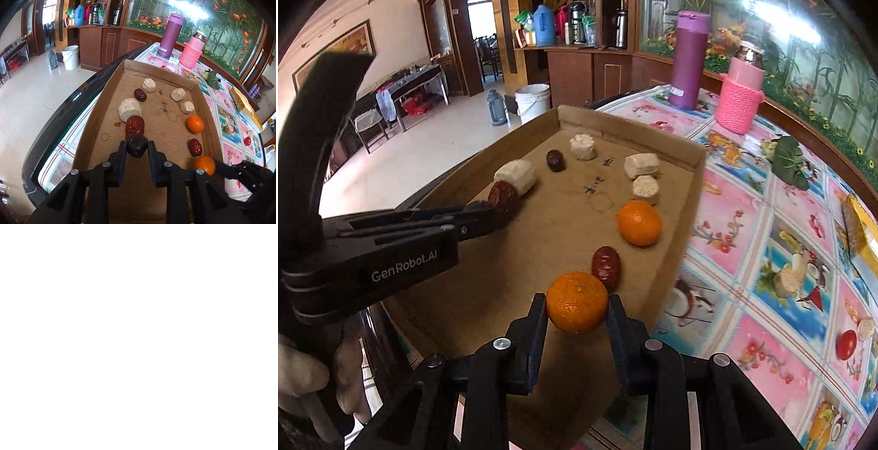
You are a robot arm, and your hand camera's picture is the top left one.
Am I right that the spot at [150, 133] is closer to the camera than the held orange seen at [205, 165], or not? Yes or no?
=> no
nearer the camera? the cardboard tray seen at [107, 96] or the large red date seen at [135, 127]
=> large red date
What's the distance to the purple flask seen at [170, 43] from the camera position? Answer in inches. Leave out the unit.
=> 14.1
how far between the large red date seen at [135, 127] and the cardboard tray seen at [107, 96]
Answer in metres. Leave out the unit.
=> 0.075
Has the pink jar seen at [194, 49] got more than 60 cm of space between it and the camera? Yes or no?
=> no
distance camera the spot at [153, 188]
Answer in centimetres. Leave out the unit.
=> 11.7
